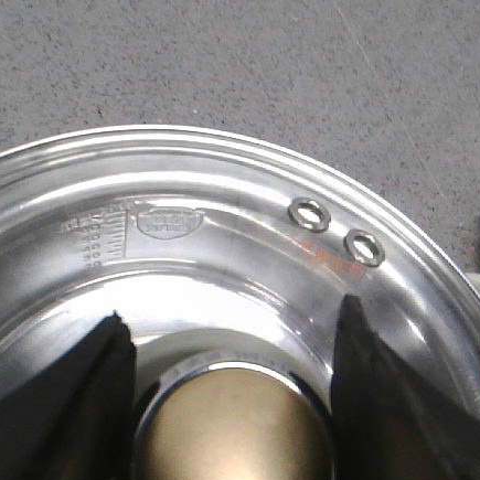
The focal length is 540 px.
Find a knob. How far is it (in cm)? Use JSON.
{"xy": [234, 443], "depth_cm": 9.7}
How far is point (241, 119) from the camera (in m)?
0.392
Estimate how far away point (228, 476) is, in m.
0.094
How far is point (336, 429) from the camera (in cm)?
10.9
